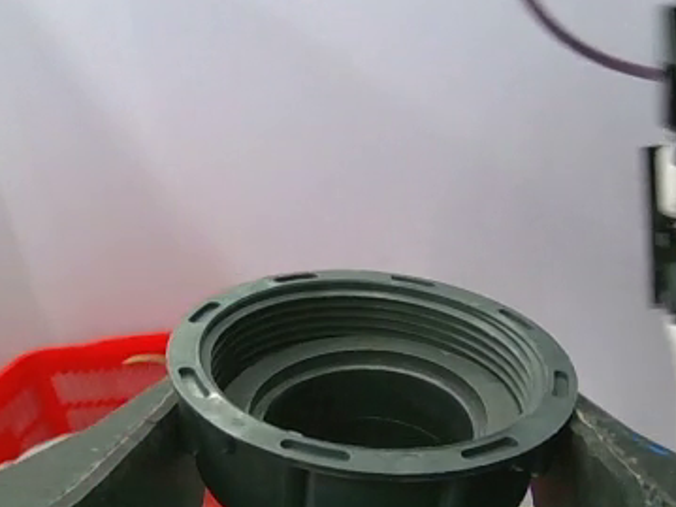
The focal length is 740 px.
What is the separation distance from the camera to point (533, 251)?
0.768 metres

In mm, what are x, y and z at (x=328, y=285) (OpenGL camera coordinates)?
(-2, -7, -149)

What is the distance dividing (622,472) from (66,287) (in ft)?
3.136

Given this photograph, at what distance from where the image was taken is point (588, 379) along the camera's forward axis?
802 millimetres

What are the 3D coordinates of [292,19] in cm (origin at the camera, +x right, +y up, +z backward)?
(-4.4, 23.3, -75.7)

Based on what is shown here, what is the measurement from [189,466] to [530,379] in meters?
0.062

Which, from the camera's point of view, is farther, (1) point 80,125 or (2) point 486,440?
(1) point 80,125

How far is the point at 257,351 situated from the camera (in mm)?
140

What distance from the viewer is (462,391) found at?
139 millimetres

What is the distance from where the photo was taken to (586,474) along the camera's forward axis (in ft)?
0.333

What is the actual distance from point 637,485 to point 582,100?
2.203 feet

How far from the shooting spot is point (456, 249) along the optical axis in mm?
792

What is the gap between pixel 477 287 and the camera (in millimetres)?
801

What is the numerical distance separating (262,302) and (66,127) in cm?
80.9

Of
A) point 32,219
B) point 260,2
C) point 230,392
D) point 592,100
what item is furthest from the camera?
point 32,219

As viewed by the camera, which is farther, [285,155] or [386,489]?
[285,155]

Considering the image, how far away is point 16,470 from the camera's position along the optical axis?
0.307ft

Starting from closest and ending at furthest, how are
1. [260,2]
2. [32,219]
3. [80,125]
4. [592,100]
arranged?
[592,100]
[260,2]
[80,125]
[32,219]

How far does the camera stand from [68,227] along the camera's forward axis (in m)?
0.930

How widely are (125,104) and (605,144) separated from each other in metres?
0.518

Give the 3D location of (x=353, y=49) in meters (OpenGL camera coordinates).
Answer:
(0.016, 0.202, -0.751)

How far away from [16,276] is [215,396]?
93.7cm

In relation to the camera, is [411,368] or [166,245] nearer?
[411,368]
